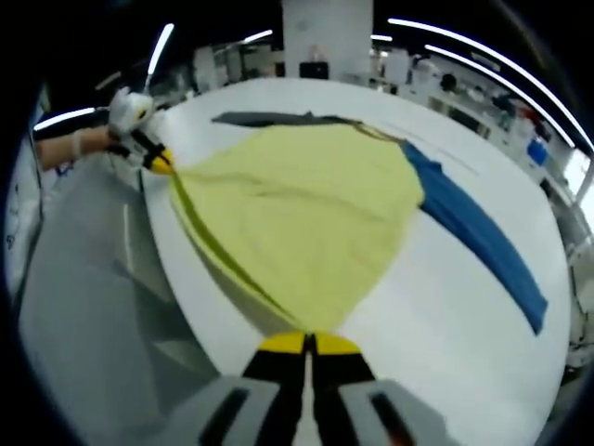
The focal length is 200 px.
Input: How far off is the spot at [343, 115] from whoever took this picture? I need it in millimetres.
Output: 458 mm
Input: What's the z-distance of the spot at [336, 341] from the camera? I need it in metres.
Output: 0.093 m
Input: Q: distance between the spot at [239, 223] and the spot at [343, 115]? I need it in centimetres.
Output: 44.7 cm
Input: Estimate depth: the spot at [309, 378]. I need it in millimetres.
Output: 120 mm
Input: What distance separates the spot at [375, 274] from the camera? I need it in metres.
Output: 0.176 m
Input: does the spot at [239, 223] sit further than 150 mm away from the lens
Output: yep
